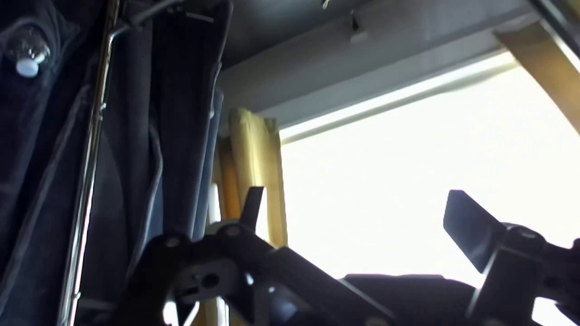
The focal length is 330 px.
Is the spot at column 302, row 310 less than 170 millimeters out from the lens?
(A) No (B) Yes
B
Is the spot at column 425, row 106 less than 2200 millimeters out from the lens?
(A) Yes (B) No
A
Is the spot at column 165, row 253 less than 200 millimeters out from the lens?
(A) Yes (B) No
A
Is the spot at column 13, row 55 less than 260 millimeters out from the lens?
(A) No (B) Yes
A
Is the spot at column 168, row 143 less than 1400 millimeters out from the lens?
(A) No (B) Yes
B
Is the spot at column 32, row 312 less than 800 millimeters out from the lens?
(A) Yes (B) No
A
